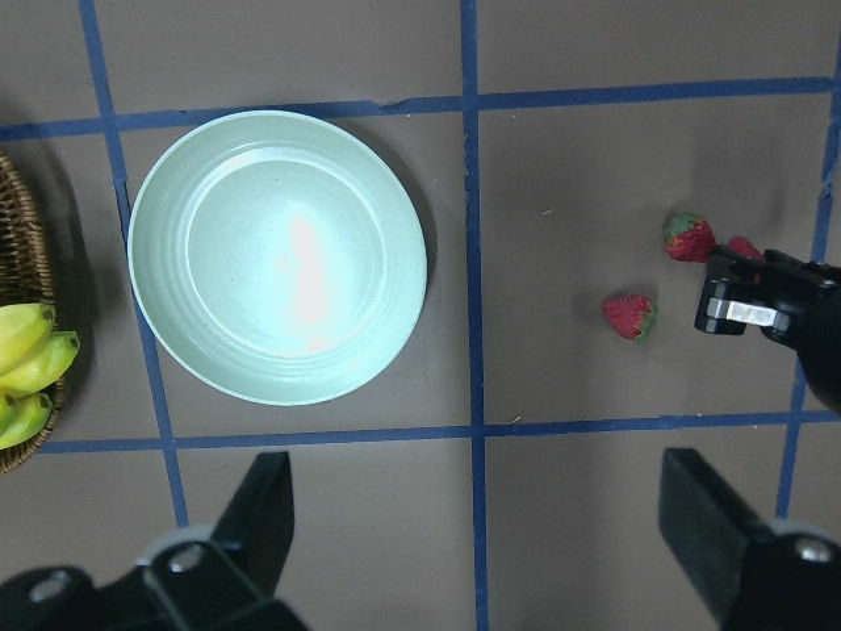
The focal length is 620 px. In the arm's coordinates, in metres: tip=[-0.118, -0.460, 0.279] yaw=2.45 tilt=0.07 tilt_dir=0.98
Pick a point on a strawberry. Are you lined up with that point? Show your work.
Strawberry: at (632, 314)
Going straight down, the gripper lands at: (453, 261)
Error right in the picture: about 0.120 m
Error up in the picture: about -0.033 m
Picture right, in the arm's axes = (cos(yaw), sin(yaw)) = (cos(2.45), sin(2.45)) = (-0.770, 0.638)
Picture up, in the arm's axes = (-sin(yaw), cos(yaw)) = (-0.638, -0.770)
Move = error right * picture right + error up * picture up = 0.120 * (-0.770, 0.638) + (-0.033) * (-0.638, -0.770) = (-0.071, 0.102) m
New position = tip + move = (-0.118, -0.460) + (-0.071, 0.102) = (-0.189, -0.358) m
Distance to move = sqrt((-0.071)^2 + 0.102^2) = 0.124 m
Lined up (within 0.02 m)? 0.124 >= 0.02, so no
